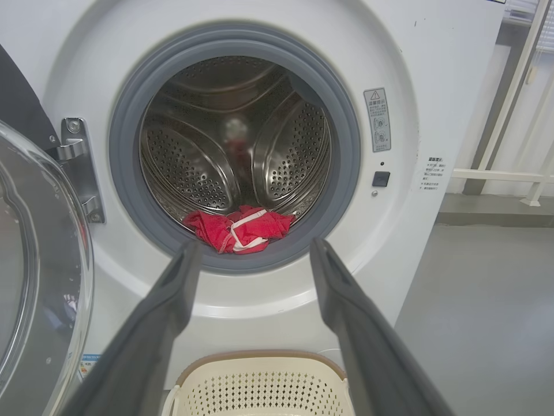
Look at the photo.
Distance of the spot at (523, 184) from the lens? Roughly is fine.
approximately 158 centimetres
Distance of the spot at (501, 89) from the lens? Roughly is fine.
approximately 138 centimetres
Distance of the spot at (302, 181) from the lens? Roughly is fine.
approximately 77 centimetres
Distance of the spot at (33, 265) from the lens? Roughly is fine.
approximately 25 centimetres
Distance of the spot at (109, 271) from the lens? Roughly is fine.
approximately 39 centimetres
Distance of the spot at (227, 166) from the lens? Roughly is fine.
approximately 74 centimetres
